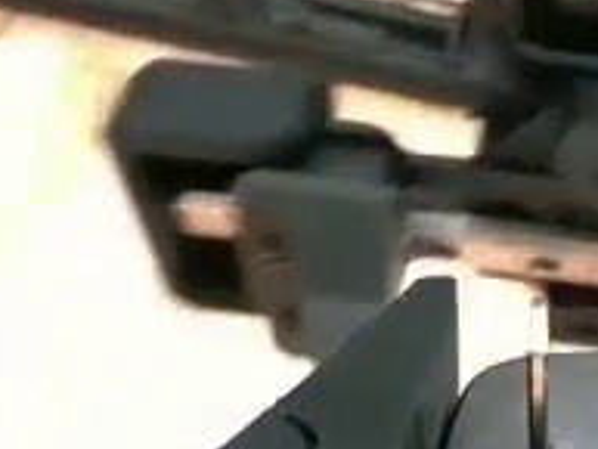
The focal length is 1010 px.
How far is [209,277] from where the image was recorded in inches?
8.64

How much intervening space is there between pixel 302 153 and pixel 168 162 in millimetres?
24

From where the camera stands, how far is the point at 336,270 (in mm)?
178

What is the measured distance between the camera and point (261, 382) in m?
0.350

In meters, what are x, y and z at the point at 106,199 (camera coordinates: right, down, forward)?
(-0.072, -0.011, 0.419)

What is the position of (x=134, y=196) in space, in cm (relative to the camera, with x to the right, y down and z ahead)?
(-3.0, -0.6, 20.1)

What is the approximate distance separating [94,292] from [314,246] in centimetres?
21.2

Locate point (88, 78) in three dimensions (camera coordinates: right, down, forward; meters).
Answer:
(-0.094, -0.068, 0.491)

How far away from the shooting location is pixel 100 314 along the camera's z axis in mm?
368

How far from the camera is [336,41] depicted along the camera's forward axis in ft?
1.688

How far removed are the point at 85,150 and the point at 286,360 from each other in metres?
0.143

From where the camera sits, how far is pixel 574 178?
0.580 ft

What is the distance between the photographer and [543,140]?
179 millimetres

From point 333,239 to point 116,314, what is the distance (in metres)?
0.205

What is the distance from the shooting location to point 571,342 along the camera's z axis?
0.208m

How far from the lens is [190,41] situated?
0.523m
